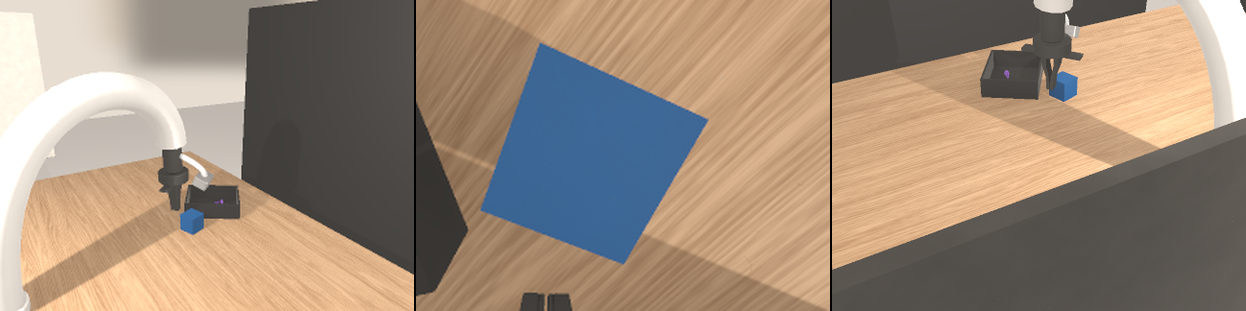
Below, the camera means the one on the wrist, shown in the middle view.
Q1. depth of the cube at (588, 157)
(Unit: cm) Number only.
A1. 8

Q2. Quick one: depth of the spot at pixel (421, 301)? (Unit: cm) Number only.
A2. 13

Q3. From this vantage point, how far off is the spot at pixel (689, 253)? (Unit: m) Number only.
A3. 0.15

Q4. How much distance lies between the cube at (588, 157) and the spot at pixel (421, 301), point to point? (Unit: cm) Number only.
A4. 11

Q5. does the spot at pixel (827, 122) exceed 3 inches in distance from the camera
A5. yep

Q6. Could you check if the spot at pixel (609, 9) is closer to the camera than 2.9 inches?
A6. nope

